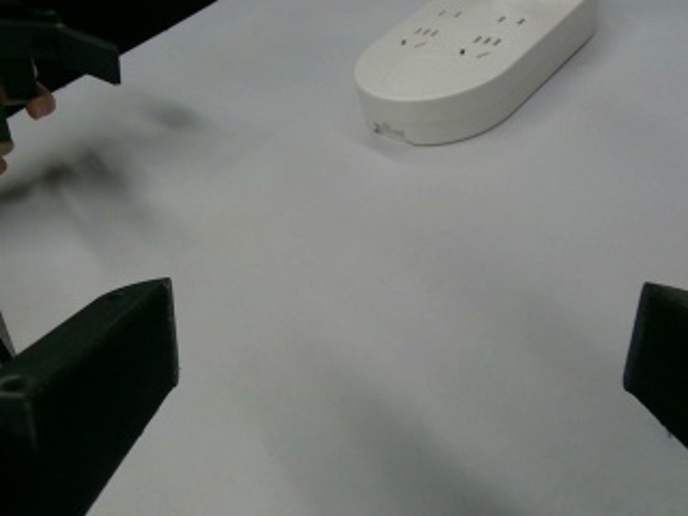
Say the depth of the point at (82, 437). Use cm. About 6.8 cm from the camera.
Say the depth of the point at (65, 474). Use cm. About 6.5 cm from the camera.
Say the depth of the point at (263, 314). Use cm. About 21.8 cm from the camera.
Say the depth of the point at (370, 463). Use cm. About 16.2 cm from the camera.
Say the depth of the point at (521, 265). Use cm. About 19.5 cm from the camera.
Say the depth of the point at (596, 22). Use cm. About 28.8 cm from the camera.
